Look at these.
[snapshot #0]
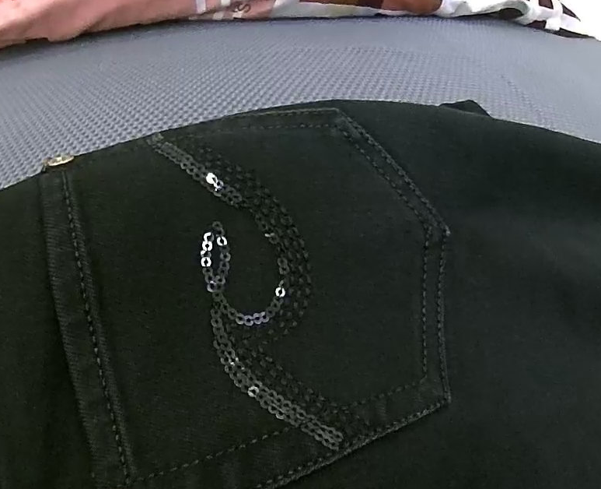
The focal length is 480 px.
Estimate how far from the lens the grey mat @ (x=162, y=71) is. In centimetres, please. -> 33.7 centimeters
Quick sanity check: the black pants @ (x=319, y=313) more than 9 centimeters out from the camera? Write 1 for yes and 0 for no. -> 1
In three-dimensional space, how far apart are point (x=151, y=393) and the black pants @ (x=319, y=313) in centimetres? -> 5.0 centimeters
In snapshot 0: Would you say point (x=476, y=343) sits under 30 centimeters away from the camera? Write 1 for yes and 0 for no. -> 1
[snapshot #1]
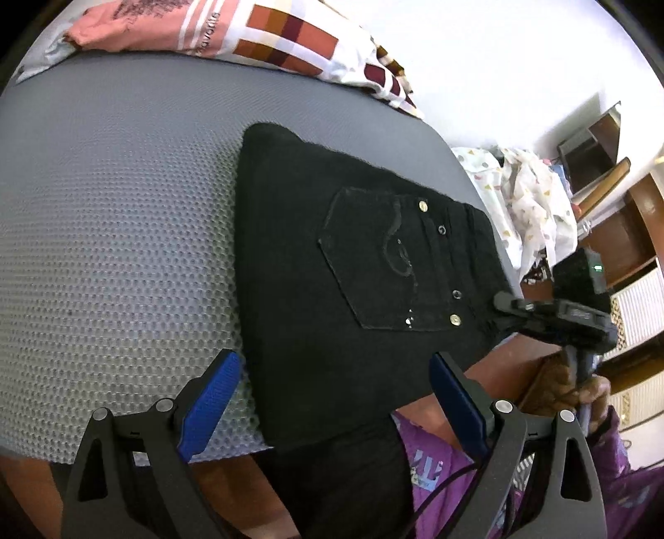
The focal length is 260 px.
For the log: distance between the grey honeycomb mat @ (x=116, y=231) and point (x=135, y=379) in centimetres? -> 9.9 centimeters
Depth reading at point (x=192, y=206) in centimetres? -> 16.6 centimeters
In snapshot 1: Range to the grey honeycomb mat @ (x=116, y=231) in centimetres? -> 12.7 centimeters
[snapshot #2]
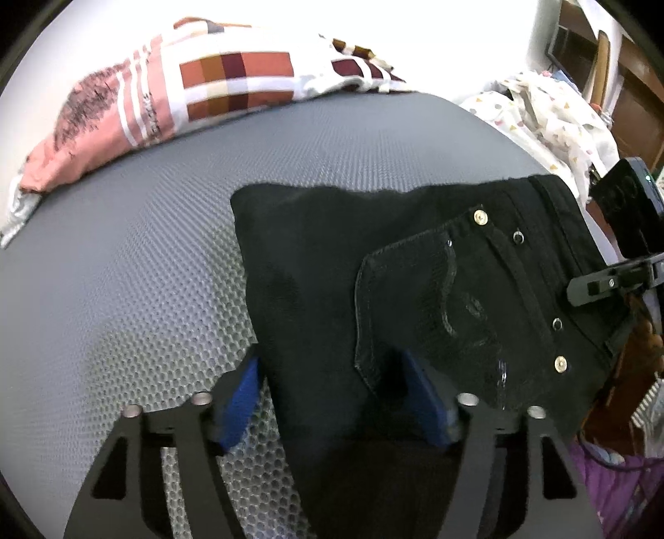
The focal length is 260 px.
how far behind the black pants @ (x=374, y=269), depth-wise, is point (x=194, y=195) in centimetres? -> 7.3 centimeters
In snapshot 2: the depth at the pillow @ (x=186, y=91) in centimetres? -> 22.5 centimeters
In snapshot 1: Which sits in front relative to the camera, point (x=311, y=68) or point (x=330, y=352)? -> point (x=330, y=352)
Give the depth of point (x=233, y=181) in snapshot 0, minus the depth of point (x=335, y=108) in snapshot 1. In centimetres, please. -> -20.3 centimeters
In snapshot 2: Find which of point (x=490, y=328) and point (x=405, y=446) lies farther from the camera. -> point (x=490, y=328)
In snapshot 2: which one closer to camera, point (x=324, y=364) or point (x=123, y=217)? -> point (x=324, y=364)
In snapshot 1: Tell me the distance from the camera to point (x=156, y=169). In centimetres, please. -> 15.9 centimeters
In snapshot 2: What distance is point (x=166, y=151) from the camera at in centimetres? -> 25.8 centimeters
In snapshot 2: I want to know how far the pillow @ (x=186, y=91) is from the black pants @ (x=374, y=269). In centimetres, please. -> 33.6 centimeters
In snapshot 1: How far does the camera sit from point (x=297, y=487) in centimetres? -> 14.4 centimeters
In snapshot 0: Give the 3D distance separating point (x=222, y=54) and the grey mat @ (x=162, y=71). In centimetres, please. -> 5.1 centimeters
